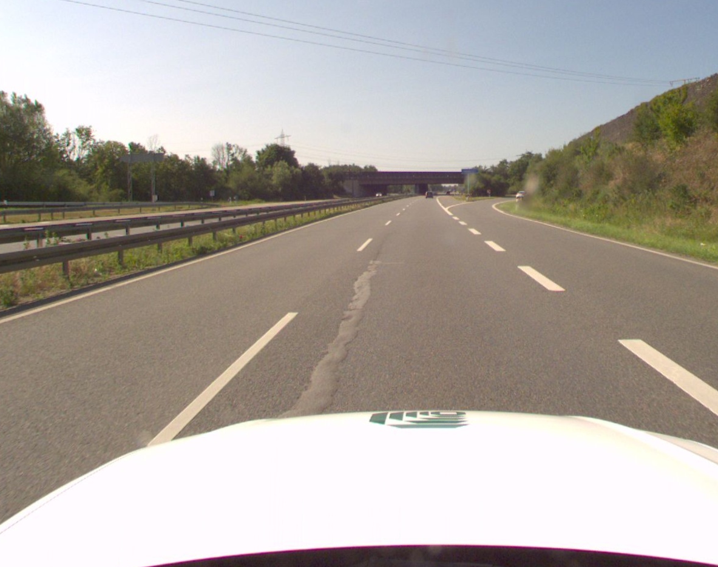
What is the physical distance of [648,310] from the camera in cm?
731

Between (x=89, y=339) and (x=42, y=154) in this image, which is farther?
(x=42, y=154)

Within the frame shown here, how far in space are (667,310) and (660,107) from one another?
1072 inches

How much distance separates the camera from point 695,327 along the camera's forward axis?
640cm

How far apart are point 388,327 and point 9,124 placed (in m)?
71.8

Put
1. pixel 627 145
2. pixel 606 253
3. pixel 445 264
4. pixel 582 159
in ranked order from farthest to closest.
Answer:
1. pixel 582 159
2. pixel 627 145
3. pixel 606 253
4. pixel 445 264

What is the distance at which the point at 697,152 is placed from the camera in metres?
24.6

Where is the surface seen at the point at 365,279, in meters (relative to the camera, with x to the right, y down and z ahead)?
(0.15, -0.10, 10.50)

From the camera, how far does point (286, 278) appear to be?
1079cm

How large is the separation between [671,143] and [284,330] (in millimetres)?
27341

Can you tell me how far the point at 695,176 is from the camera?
22.7 meters

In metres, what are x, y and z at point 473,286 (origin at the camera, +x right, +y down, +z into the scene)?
(1.89, 0.02, 9.56)

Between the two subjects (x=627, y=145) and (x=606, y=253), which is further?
(x=627, y=145)

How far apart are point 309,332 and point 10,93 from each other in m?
73.7

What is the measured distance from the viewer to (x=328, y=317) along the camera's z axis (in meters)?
7.38

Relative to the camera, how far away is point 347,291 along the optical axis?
930 centimetres

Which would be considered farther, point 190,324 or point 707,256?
point 707,256

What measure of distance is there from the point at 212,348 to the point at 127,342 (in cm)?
103

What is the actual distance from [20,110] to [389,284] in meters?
69.2

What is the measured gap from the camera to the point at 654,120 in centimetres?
3165

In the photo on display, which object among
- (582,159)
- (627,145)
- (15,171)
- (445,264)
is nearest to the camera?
(445,264)

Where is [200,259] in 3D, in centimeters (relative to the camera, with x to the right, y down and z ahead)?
(-368, -62, 1442)

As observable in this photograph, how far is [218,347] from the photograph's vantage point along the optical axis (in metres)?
6.18
